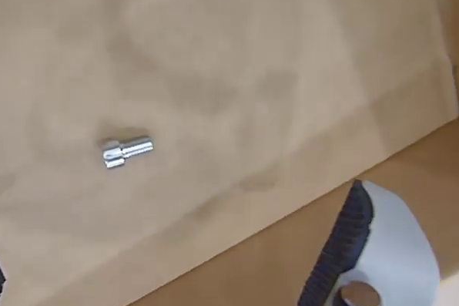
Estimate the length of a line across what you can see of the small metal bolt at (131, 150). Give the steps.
Physical size ≈ 2.2 cm
Edge pixels: (103, 157), (153, 146)
Size in the image = √((153 - 103)² + (157 - 146)²) = 51 px
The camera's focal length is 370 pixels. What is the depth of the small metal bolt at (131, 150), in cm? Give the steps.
Distance = focal length × physical size / size in the image = 370 × 2.2 / 51 = 16.0 cm
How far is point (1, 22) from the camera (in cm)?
12.6
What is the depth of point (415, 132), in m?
0.175
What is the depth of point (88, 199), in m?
0.177
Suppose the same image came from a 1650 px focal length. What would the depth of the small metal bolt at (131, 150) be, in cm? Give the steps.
Distance = focal length × physical size / size in the image = 1650 × 2.2 / 51 = 71.2 cm
